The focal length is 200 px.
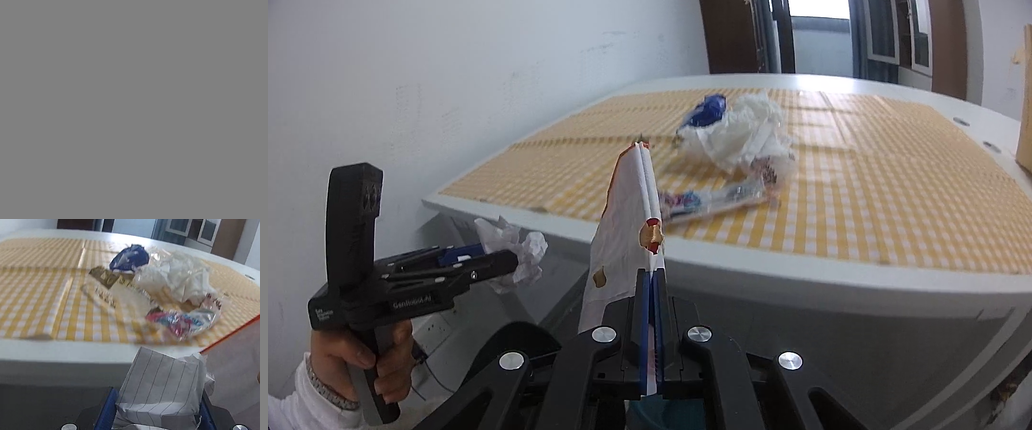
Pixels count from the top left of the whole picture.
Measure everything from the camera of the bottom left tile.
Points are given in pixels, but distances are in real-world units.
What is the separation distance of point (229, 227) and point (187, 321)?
2731 mm

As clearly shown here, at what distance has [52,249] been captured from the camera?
24.66 inches

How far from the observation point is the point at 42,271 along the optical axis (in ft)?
1.358

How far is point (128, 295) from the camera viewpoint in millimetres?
299

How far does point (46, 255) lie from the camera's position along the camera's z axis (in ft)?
1.801

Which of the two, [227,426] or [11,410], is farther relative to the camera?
[11,410]

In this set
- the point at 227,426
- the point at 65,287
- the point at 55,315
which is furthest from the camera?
the point at 65,287

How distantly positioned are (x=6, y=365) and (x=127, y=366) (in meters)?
0.136

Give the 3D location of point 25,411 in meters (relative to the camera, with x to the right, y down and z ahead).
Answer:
(-0.539, 0.415, 0.842)

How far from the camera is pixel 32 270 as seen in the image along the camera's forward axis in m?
0.412

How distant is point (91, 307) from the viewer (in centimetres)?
30.8

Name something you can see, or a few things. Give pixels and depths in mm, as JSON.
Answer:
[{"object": "crumpled lined paper", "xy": [161, 388], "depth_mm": 105}]

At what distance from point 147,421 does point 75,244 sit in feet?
2.533

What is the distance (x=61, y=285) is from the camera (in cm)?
36.2

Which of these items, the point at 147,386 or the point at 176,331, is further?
the point at 176,331

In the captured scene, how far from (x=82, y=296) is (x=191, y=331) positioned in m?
0.187

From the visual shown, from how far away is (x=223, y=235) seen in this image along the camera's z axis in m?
2.358

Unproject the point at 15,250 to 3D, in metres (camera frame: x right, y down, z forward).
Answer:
(-0.393, -0.256, 0.577)
